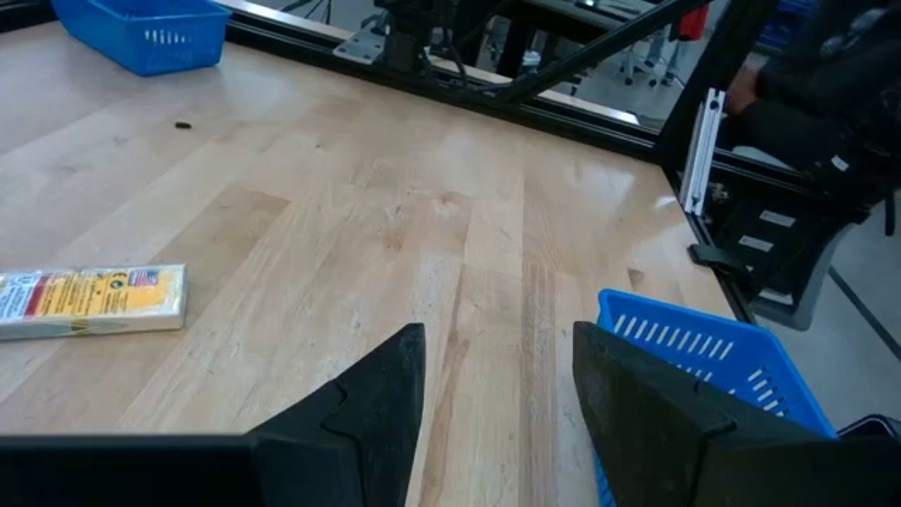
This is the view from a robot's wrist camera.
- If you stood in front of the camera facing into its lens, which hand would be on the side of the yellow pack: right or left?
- Right.
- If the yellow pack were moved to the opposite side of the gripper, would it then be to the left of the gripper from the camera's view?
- No.
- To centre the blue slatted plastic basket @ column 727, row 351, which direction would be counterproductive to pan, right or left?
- Left.
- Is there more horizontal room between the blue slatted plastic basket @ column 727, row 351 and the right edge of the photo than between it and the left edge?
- No.
